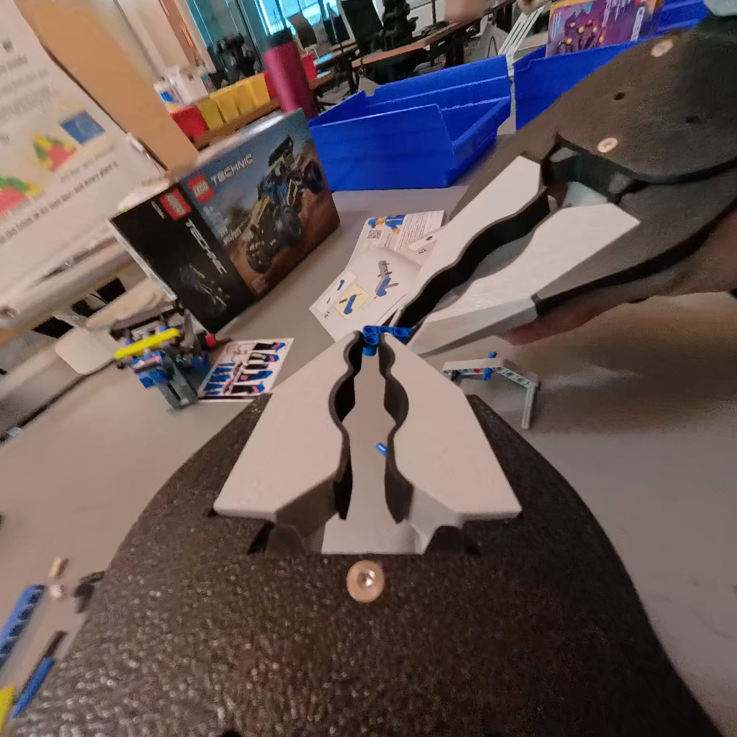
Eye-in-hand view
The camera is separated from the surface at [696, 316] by 211 millimeters.
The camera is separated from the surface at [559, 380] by 208 millimeters.
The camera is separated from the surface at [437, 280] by 148 millimeters.
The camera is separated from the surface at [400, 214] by 440 millimeters.
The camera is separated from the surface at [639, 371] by 197 millimeters.
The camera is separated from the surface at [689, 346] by 199 millimeters.
